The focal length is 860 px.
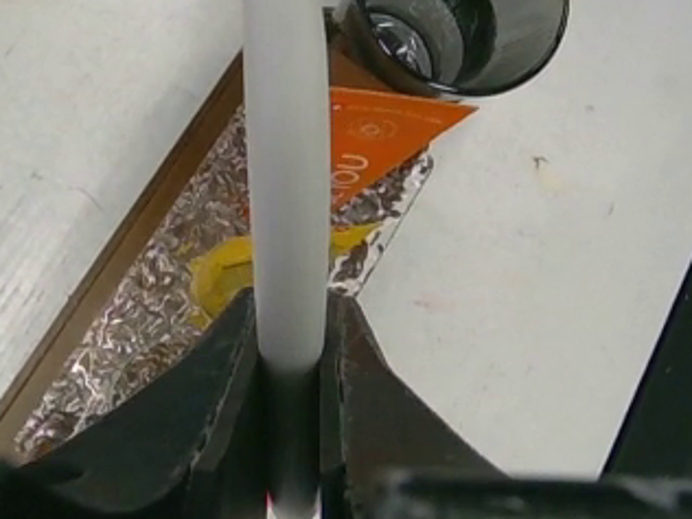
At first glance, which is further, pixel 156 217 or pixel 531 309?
pixel 531 309

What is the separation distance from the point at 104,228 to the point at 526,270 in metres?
0.215

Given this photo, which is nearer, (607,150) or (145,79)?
(145,79)

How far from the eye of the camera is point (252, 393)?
0.097m

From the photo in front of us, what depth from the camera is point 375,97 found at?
231 mm

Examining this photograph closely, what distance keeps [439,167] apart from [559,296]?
0.094m

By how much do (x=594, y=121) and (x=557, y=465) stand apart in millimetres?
186

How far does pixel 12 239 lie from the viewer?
0.377m

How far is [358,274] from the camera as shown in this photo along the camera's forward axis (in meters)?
0.324

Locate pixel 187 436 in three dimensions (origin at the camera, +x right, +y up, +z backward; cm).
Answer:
(-1.5, -1.7, -8.5)

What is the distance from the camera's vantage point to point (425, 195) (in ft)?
1.444

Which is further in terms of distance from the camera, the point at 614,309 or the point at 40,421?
the point at 614,309

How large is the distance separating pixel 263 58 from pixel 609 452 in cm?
41.6

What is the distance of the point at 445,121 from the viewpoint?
245mm

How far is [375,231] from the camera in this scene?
12.94 inches

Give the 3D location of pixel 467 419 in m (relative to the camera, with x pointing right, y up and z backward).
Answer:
(0.060, -0.079, -0.434)

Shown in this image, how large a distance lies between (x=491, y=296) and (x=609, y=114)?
12.8 centimetres

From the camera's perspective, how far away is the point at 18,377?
1.145ft

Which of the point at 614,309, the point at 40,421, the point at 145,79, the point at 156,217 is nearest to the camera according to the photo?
the point at 40,421

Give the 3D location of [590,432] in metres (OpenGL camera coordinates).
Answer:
(0.127, -0.089, -0.455)

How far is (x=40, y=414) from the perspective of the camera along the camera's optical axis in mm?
328

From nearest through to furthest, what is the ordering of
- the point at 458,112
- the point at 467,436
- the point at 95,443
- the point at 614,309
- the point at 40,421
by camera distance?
1. the point at 95,443
2. the point at 458,112
3. the point at 40,421
4. the point at 467,436
5. the point at 614,309

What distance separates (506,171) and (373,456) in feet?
1.280
